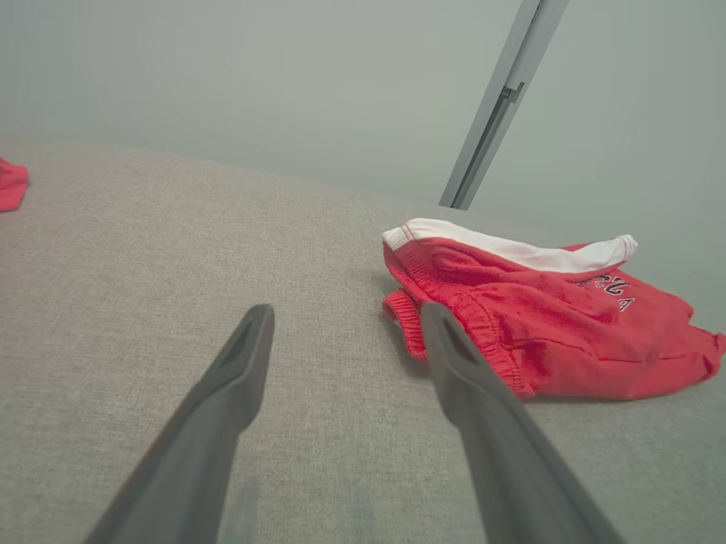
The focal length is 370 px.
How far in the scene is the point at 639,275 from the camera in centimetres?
43.1

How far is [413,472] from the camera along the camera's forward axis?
16.7cm

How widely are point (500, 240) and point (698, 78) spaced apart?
71.0cm

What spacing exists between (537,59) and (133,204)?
655mm

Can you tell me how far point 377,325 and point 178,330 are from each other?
0.114 metres

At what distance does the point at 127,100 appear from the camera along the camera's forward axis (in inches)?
22.46

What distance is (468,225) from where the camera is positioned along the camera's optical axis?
415mm

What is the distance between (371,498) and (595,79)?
77.1cm

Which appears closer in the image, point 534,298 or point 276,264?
point 534,298

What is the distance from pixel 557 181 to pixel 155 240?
0.758 metres

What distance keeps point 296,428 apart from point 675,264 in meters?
0.608

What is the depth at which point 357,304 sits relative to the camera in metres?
0.243

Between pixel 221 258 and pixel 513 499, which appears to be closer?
pixel 513 499

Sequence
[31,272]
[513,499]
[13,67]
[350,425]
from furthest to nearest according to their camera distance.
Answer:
1. [13,67]
2. [31,272]
3. [350,425]
4. [513,499]

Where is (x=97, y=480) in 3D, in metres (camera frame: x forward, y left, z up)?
(0.131, 0.101, -0.079)

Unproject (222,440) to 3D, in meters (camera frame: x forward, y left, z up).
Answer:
(0.069, 0.027, -0.033)

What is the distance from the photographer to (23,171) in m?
0.264

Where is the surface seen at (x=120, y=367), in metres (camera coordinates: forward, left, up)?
(0.167, 0.114, -0.045)

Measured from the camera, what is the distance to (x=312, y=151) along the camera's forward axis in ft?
2.165

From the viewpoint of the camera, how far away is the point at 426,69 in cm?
61.0

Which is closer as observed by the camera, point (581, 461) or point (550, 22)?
point (581, 461)

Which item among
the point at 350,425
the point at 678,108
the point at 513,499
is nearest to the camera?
the point at 513,499

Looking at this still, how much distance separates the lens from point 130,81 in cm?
55.7
